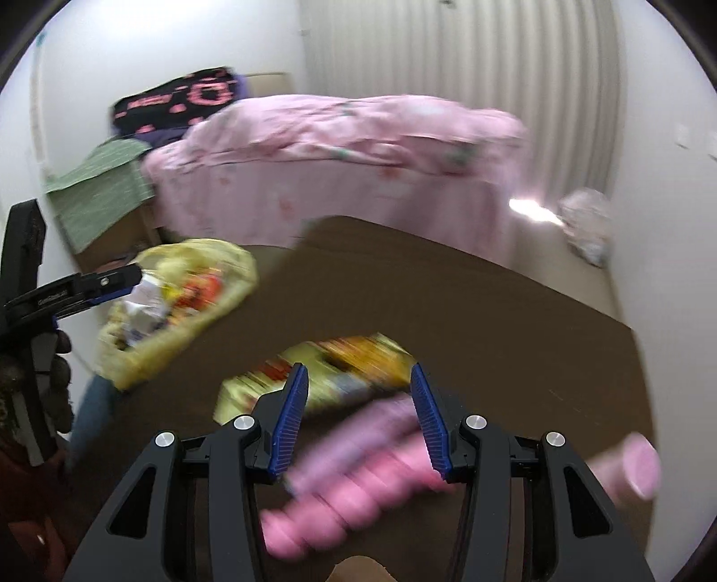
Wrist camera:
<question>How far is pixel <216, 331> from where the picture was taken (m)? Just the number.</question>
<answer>0.244</answer>
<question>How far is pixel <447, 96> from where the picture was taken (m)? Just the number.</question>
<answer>1.656</answer>
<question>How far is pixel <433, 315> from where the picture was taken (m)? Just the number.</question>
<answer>0.285</answer>
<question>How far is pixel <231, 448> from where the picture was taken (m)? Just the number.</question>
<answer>0.062</answer>
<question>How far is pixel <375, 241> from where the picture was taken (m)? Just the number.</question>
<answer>0.390</answer>
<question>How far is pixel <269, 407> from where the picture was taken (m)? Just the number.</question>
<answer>0.086</answer>
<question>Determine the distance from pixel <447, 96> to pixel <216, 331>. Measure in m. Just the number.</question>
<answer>2.314</answer>
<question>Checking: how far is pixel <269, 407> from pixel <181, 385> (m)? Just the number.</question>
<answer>0.176</answer>
